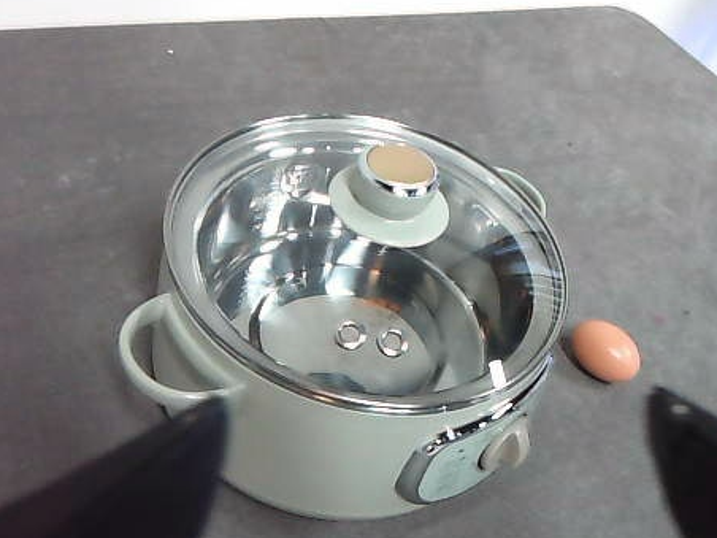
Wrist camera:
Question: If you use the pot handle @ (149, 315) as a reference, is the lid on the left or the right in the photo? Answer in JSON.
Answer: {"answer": "right"}

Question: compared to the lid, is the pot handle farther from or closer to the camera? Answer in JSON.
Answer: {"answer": "closer"}

